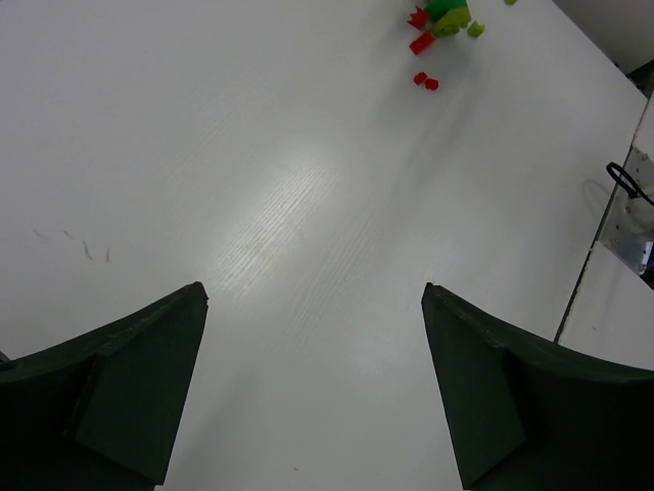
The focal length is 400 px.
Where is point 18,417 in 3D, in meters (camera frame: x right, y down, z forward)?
(-0.049, 0.027, 0.062)

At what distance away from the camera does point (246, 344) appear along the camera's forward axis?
381mm

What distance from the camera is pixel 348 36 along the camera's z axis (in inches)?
19.73

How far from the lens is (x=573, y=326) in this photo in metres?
0.52

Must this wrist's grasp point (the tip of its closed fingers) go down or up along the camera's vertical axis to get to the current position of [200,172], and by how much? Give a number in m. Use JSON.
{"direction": "up", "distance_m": 0.092}

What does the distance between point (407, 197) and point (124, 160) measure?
30.6 centimetres

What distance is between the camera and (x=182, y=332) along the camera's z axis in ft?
0.42

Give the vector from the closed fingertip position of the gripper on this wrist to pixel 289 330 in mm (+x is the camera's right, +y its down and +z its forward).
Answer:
(-34, 66, 248)

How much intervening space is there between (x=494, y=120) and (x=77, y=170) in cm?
51.0

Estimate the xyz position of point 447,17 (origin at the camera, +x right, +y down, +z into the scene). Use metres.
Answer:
(0.153, -0.300, 0.523)

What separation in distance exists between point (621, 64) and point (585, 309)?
51.6 cm

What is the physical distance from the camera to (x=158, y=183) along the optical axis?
38.5cm

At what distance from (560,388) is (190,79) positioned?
44.7 cm

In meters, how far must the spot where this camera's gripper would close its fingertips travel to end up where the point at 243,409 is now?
0.27

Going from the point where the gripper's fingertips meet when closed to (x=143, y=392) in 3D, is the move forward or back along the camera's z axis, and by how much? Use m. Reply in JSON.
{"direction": "back", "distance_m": 0.047}

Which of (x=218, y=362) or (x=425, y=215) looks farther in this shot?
(x=425, y=215)

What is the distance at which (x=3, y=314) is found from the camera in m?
0.32

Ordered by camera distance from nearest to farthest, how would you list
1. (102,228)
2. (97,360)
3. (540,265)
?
(97,360) → (102,228) → (540,265)

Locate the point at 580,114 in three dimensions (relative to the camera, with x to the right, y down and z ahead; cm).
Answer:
(39.3, -20.7, 62.3)

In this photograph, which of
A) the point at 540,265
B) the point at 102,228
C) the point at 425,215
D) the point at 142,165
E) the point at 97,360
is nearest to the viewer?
the point at 97,360

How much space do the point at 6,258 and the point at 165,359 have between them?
31.1 cm

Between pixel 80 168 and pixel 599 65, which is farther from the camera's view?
pixel 599 65

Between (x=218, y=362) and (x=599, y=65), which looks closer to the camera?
(x=218, y=362)

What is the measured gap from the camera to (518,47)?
0.61m

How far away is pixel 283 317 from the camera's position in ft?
1.31

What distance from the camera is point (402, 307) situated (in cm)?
44.5

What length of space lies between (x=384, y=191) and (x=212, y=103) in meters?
0.21
